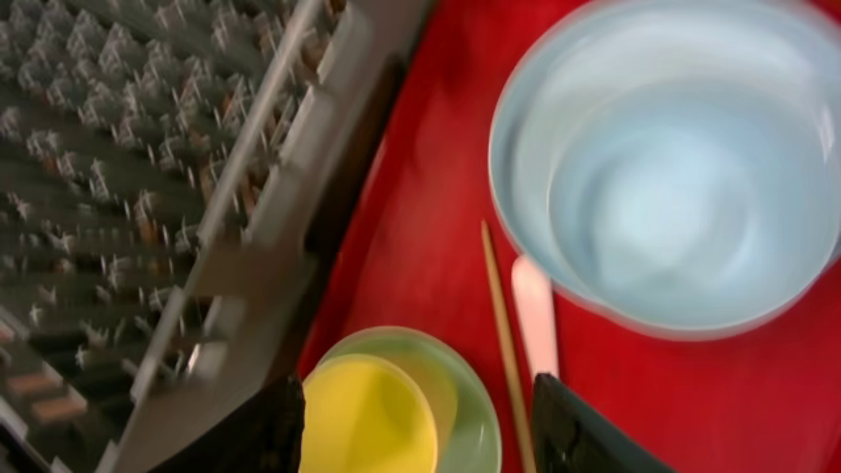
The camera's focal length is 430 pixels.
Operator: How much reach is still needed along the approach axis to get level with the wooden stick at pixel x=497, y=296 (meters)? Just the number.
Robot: 0.154
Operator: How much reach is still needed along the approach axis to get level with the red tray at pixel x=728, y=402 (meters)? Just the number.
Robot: 0.097
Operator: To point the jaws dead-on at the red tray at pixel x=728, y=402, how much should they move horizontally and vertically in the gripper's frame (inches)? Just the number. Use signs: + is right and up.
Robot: 6.5, -4.1
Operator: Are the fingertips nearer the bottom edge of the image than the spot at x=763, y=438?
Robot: no
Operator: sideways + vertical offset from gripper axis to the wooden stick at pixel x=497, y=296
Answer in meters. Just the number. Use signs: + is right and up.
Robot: 0.049, -0.074
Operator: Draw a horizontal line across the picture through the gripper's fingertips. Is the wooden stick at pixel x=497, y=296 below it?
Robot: no
